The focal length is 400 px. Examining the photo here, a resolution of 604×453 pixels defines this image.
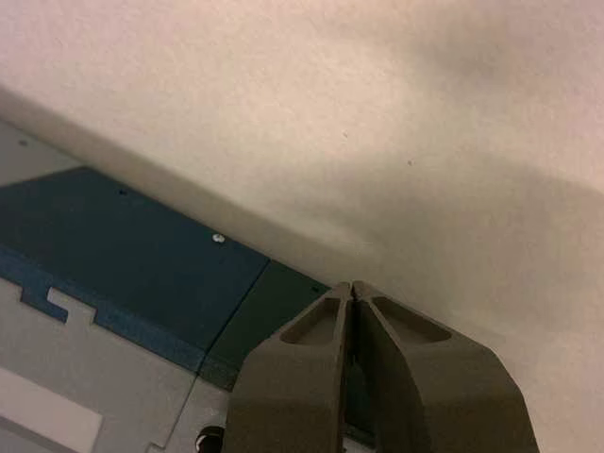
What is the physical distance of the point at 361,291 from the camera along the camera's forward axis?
12.6 cm

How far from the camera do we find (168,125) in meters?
0.194

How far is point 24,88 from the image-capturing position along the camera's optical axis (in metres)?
0.203

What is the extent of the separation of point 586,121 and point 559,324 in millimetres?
96

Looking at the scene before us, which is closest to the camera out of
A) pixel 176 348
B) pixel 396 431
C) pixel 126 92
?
pixel 396 431

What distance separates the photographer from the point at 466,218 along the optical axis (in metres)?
0.180

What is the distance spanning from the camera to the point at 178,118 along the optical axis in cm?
19.2

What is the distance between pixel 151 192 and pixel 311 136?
0.087m

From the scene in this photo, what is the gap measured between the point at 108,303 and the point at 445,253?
0.465ft

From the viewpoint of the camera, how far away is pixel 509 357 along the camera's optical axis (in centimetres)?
19.7

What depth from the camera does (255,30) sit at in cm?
17.3

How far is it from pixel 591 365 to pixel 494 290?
64mm

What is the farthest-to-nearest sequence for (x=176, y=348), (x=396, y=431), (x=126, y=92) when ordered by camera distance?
(x=126, y=92) → (x=176, y=348) → (x=396, y=431)

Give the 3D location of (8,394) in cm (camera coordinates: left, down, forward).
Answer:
(10.4, 5.9, 14.7)

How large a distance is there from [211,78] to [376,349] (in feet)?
0.459

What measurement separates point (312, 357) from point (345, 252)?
0.390ft

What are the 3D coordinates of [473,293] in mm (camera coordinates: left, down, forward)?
(-84, 33, 190)

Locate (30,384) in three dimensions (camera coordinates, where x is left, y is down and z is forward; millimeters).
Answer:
(94, 55, 144)

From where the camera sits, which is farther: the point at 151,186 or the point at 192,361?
the point at 151,186

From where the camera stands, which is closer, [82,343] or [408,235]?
[82,343]

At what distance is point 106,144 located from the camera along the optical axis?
0.669ft

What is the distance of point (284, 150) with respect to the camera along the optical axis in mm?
187
